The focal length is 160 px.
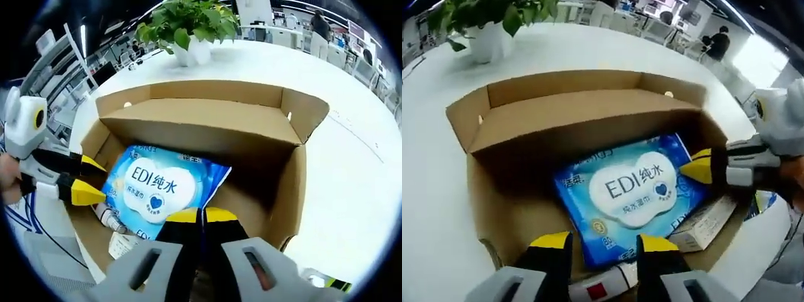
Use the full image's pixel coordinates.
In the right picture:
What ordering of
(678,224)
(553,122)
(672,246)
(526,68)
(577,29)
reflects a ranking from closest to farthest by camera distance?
(672,246), (553,122), (678,224), (526,68), (577,29)

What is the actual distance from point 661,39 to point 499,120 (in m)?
2.757

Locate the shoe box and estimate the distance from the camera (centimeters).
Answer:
(548,118), 13.3 centimeters

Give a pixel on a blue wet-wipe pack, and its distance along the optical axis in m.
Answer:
(630, 193), 0.160 m

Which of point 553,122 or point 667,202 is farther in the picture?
point 667,202

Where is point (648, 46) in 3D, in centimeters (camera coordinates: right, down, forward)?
(23.0, -54.6, 67.9)

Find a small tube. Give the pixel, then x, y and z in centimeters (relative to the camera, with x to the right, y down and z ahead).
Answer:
(596, 291), at (-0.6, 12.2, 10.0)

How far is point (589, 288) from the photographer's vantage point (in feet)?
0.334

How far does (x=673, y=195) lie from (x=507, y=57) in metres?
0.507

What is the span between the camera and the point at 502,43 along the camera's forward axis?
28.9 centimetres

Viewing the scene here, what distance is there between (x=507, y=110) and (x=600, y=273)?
21.0 centimetres

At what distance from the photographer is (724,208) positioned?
14.0 cm

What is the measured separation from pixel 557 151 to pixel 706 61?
334.4 centimetres

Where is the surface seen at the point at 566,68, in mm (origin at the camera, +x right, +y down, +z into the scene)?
(-86, -196, 341)

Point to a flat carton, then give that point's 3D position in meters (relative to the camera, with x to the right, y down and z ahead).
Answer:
(703,224), at (0.100, 0.072, 0.124)

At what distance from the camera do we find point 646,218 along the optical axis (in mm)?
149

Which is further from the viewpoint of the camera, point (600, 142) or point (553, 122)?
point (600, 142)

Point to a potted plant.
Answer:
[495, 11]

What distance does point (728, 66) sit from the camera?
2.619 m

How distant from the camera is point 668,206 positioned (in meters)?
0.161

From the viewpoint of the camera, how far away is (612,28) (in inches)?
82.81

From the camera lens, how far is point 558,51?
39.4 cm
